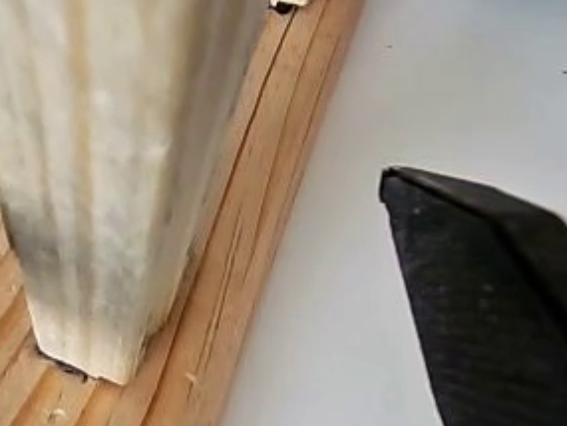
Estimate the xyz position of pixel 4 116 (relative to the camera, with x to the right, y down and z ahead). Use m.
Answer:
(-0.034, -0.012, 0.069)

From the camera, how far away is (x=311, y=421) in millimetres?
148

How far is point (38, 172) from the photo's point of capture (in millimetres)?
76

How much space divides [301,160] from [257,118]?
2.0 cm

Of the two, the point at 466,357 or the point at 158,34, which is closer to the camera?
the point at 158,34

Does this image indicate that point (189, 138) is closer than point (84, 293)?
Yes

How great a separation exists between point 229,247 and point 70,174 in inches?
3.61

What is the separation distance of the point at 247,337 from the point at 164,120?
10.3cm

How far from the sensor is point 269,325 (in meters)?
0.163

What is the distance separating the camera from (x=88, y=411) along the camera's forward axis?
129 millimetres

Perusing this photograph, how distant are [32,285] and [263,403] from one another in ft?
0.214

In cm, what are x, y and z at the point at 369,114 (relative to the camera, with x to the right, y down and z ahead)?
(3.1, -3.7, 23.3)

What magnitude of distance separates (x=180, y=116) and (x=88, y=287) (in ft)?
0.155

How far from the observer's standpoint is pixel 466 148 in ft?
0.746

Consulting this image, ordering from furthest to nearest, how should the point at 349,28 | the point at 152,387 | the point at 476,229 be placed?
the point at 349,28 → the point at 152,387 → the point at 476,229

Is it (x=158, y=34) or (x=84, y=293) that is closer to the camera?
(x=158, y=34)

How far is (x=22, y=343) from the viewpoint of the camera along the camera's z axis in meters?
0.134

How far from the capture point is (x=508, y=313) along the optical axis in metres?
0.072

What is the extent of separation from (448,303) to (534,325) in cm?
1.7

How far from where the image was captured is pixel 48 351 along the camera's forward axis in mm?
130

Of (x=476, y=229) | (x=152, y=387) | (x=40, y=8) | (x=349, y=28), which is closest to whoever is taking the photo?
(x=40, y=8)

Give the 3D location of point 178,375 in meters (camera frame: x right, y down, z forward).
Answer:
(-0.024, 0.037, 0.140)

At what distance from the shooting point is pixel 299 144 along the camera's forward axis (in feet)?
0.640
